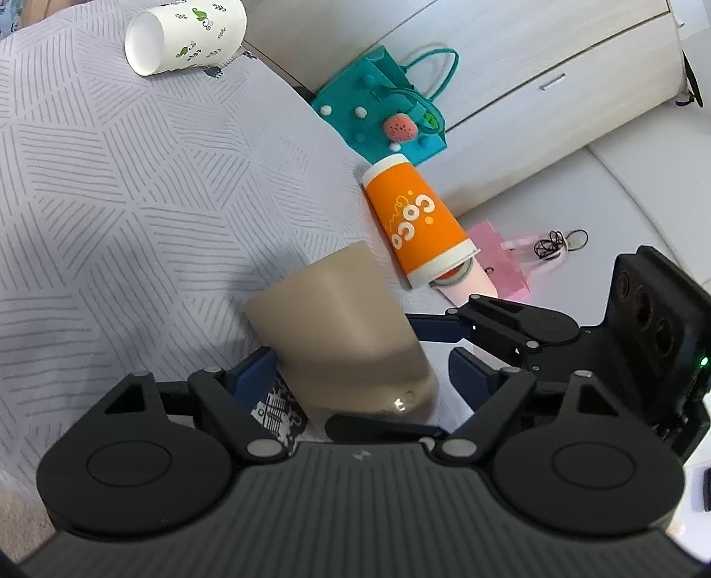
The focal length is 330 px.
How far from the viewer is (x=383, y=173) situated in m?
0.33

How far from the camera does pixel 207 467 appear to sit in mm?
49

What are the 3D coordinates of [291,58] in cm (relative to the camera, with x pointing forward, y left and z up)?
(71.8, 17.7, 56.4)

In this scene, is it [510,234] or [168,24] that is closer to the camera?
[168,24]

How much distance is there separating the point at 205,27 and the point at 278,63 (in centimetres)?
68.1

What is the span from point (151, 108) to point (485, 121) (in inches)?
37.47

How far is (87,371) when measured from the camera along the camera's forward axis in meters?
0.10

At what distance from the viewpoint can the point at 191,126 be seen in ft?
0.65

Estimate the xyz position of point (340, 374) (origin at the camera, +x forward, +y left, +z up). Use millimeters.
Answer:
(140, 8, -43)

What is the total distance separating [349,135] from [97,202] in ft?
2.23

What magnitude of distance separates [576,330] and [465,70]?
0.84 metres

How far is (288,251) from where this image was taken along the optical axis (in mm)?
230

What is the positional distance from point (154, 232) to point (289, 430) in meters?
0.13

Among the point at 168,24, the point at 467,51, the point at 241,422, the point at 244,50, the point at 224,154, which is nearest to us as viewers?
the point at 241,422

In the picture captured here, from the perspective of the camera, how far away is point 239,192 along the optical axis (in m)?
0.21

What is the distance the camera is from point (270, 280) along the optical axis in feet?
0.68

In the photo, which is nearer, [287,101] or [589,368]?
[589,368]

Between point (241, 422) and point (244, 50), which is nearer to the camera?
point (241, 422)

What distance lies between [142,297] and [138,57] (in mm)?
179

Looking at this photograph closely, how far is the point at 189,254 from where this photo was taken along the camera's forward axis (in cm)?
16.4

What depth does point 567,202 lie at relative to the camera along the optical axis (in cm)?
92.4

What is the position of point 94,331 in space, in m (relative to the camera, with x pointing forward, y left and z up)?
(0.107, 0.114, -0.024)

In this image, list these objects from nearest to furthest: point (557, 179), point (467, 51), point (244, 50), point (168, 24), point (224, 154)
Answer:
point (168, 24) < point (224, 154) < point (244, 50) < point (467, 51) < point (557, 179)
